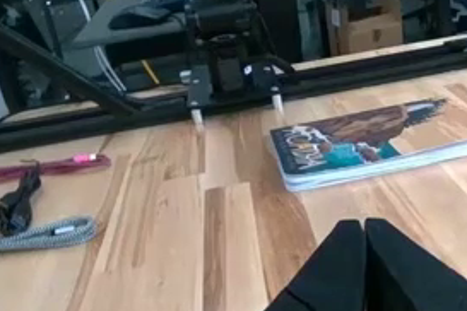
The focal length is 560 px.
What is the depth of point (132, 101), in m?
0.736
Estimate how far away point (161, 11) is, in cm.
106.3
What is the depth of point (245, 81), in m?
0.742
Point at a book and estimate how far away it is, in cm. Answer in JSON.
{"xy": [366, 144], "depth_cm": 56.5}
